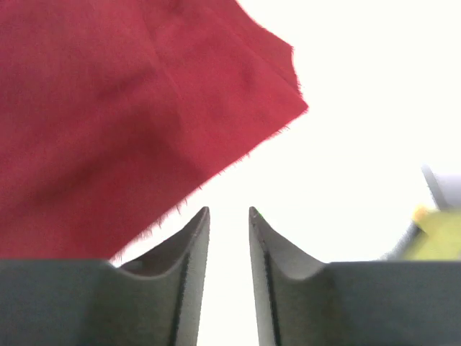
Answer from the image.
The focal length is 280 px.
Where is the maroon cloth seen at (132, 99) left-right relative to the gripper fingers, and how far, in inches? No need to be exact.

left by 2 inches

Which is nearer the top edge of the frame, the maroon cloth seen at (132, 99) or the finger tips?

the maroon cloth seen at (132, 99)

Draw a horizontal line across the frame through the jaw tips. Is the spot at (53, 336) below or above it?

below

